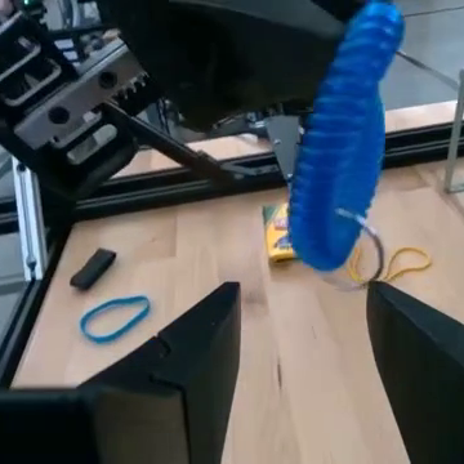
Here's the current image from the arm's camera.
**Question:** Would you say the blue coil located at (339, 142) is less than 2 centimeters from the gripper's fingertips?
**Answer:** no

